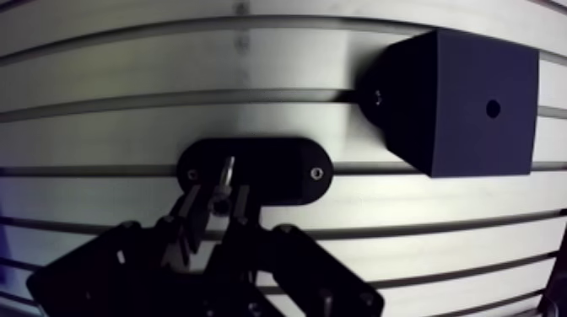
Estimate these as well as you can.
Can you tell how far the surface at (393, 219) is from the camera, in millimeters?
Approximately 232 millimeters.
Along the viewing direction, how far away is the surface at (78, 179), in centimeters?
Approximately 22.1 centimeters.
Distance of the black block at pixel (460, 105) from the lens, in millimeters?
Approximately 141 millimeters.
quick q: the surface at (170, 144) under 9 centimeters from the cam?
No.
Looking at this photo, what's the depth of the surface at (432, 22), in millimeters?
Approximately 195 millimeters.
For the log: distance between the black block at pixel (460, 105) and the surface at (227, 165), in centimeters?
Approximately 13.8 centimeters.
